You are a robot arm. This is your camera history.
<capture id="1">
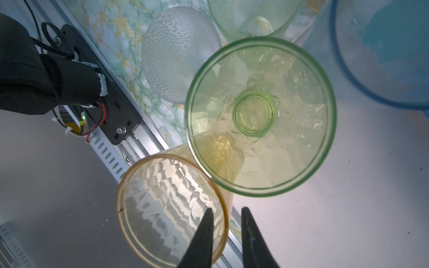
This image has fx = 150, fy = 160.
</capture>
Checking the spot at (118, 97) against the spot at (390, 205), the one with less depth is the spot at (390, 205).
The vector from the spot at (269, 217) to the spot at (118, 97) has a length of 12.2 inches.
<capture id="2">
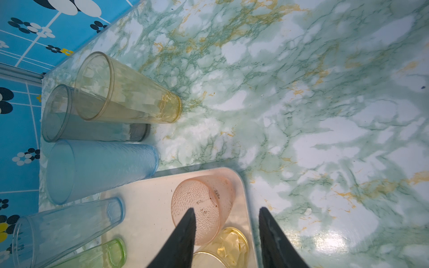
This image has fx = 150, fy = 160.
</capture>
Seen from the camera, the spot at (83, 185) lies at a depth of 8.0 inches.
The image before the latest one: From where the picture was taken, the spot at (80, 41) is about 10.0 inches away.
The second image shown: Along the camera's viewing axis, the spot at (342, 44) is 8.1 inches out.
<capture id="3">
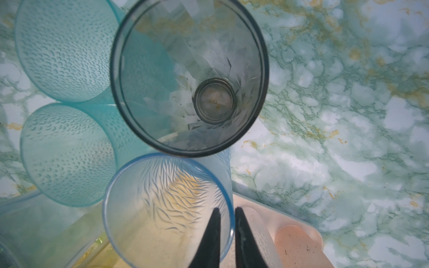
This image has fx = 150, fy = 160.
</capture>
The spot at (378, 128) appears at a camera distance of 8.4 inches.
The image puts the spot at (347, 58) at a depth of 8.0 inches.
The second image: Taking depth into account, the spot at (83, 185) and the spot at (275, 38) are 13.6 inches apart.
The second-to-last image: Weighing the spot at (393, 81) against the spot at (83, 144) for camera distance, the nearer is the spot at (393, 81).
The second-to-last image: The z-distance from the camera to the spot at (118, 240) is 13.6 inches.
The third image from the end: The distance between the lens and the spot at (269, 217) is 9.3 inches.
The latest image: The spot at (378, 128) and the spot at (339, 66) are 4.0 inches apart.
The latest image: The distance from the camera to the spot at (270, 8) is 7.8 inches.
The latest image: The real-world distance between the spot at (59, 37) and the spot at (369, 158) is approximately 14.2 inches.
